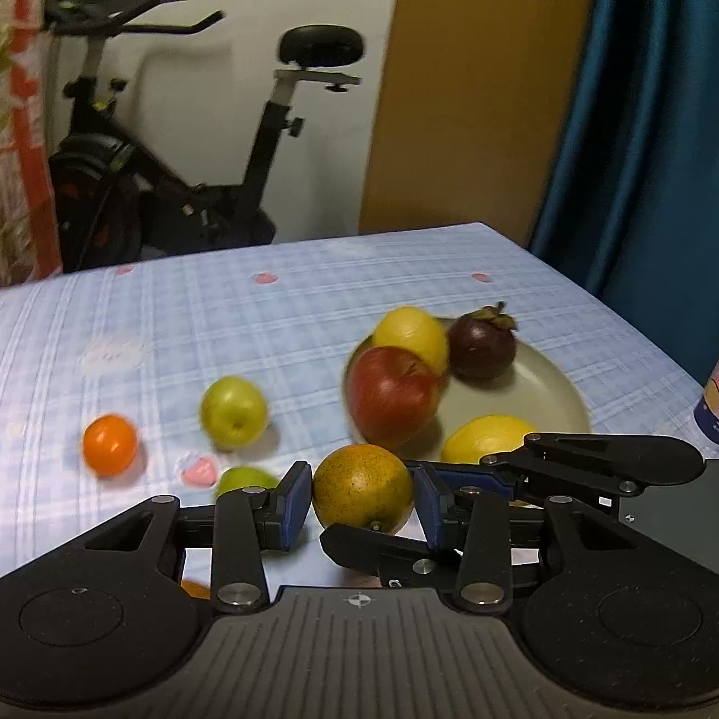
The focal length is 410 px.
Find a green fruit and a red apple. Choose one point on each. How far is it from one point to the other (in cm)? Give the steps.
Green fruit: pixel (234, 408), depth ~ 23.8 cm
Red apple: pixel (391, 385), depth ~ 23.8 cm
Difference across the image ~ 9.4 cm
Depth difference = 23.8 - 23.8 = 0.0 cm
Distance = sqrt(difference across the image**2 + depth difference**2) = sqrt(9.4**2 + 0.0**2) = 9.4 cm
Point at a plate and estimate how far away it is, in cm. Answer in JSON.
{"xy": [532, 390], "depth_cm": 33.3}
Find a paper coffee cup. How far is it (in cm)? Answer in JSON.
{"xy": [714, 420], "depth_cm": 29.5}
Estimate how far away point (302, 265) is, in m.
0.46
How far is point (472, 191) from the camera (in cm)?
63.7
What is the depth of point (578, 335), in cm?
42.5
